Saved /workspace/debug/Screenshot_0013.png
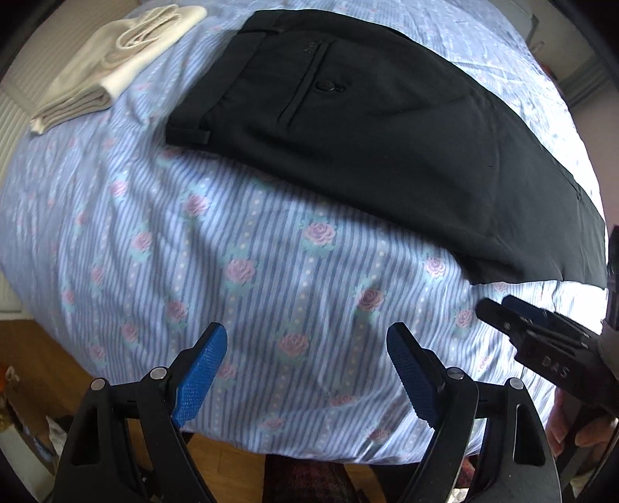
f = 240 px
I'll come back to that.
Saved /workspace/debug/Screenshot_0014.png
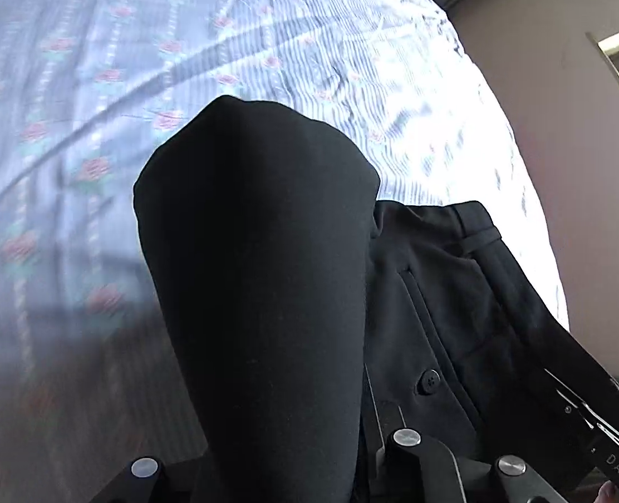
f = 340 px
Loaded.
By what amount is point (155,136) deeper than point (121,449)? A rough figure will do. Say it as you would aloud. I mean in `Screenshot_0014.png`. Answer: Seven centimetres.
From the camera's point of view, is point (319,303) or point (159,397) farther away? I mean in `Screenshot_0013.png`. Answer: Point (319,303).
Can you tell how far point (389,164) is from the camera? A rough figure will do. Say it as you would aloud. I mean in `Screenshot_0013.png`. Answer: Seventeen centimetres.
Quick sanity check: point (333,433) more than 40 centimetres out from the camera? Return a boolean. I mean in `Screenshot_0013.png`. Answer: False
